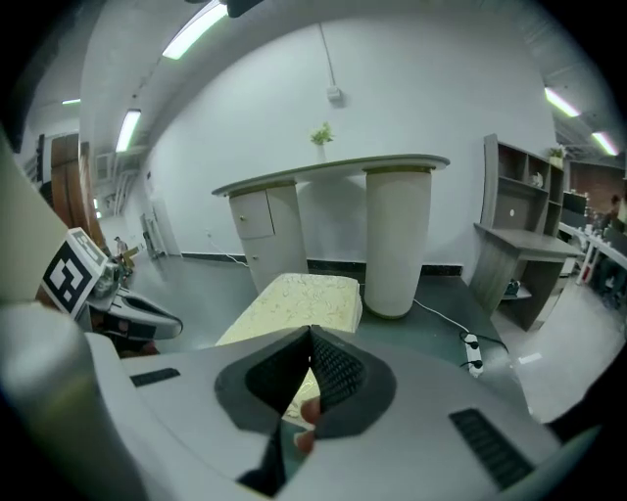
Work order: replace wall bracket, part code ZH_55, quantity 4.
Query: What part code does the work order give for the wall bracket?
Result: The part code is ZH_55.
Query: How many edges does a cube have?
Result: 12 edges
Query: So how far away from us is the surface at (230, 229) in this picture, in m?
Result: 1.48 metres
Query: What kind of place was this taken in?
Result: An indoor office or lab space
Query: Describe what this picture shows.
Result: A wide-angle view over a gripper shows a room with a curved-end counter against a white wall, a pale yellow covered item in front of it, and a desk with shelves on the right.
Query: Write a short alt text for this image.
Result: Fisheye view from a gripper facing a long counter with a small plant on top.
